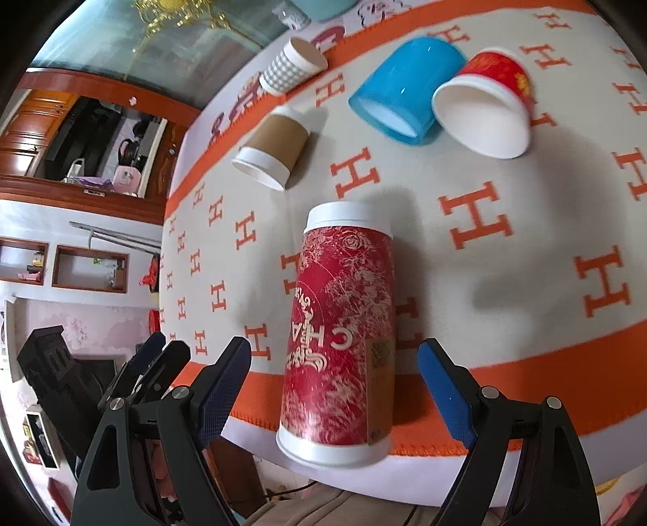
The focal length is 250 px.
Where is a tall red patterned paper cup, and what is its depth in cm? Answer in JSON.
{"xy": [340, 364], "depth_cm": 13.8}
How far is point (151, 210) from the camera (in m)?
1.140
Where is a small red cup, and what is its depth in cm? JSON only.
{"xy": [484, 107], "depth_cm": 11.5}
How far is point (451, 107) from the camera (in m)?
0.135
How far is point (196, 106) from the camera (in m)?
0.613
